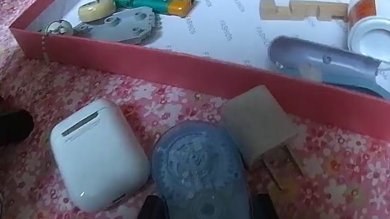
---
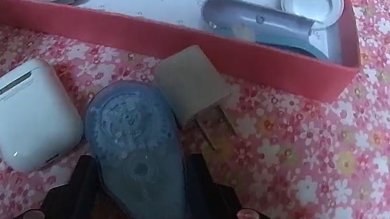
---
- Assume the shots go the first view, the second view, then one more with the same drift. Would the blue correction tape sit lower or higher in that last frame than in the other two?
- Higher.
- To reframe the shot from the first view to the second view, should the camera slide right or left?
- Right.
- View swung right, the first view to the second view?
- Yes.
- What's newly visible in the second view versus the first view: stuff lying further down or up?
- Down.
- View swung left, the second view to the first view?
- Yes.
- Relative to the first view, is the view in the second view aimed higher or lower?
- Lower.
